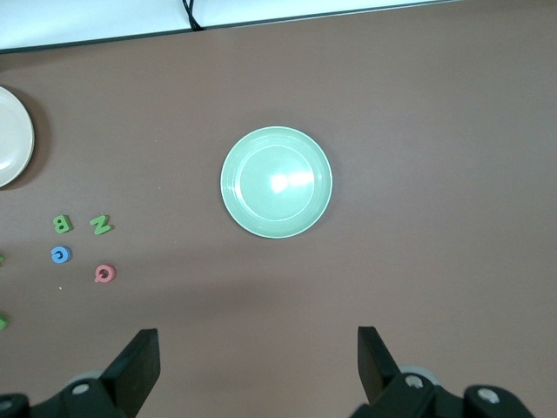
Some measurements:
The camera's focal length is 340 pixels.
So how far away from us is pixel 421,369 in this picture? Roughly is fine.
62 cm
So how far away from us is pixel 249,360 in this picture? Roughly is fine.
63 cm
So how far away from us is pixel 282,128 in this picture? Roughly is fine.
60 cm
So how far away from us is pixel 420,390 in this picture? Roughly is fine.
10 cm
